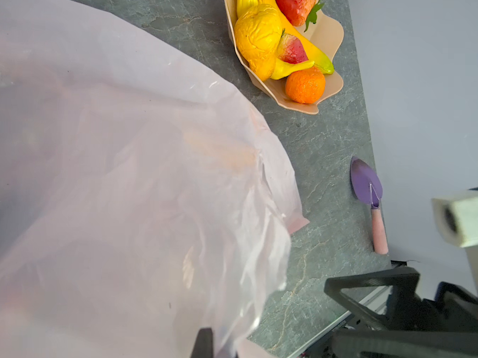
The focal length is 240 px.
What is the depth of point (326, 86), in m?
0.395
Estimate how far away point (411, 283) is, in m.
0.204
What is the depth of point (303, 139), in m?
0.459
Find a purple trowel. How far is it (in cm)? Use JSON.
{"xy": [366, 183], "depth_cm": 53.1}
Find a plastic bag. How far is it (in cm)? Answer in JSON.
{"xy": [14, 162], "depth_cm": 20.8}
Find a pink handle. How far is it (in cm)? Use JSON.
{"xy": [378, 223], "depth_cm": 54.5}
